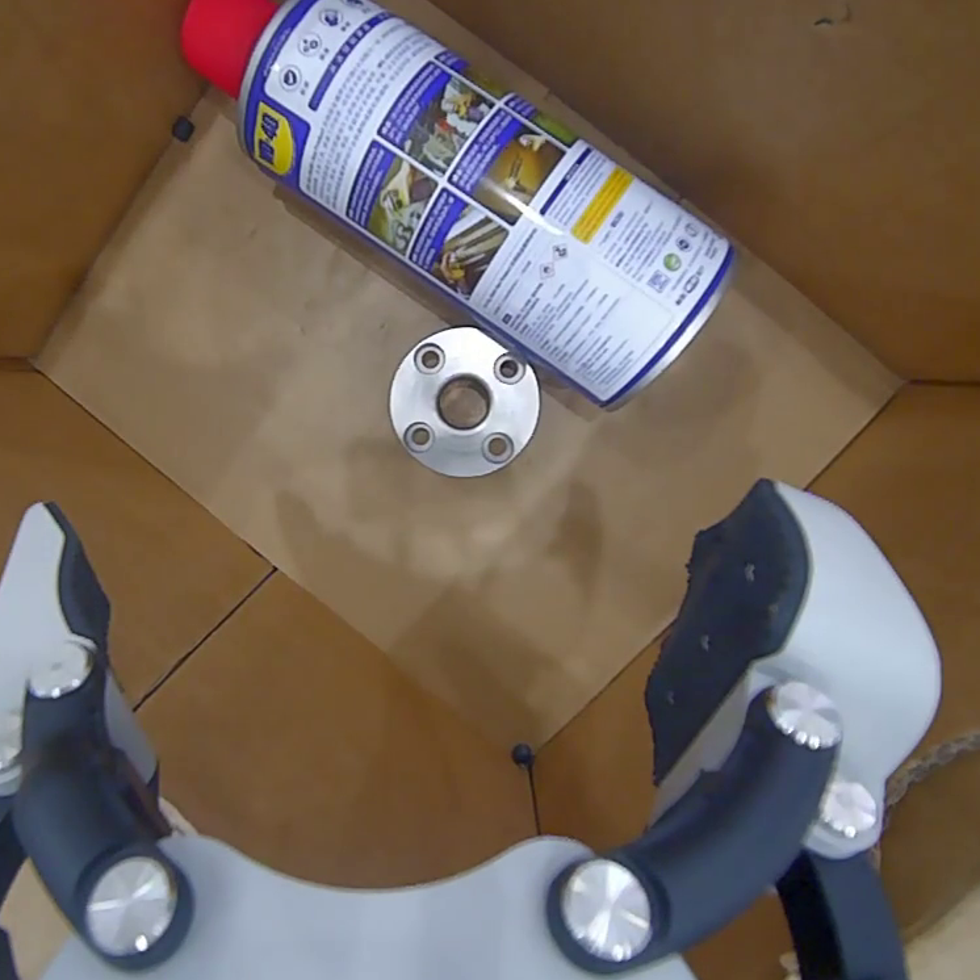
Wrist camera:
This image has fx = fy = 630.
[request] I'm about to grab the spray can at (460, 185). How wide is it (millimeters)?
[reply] about 58 mm
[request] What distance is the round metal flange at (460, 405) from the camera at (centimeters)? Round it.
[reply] about 26 cm
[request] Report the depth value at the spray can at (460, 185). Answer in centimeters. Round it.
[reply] about 19 cm
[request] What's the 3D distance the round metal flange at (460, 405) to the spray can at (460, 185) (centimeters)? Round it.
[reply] about 9 cm
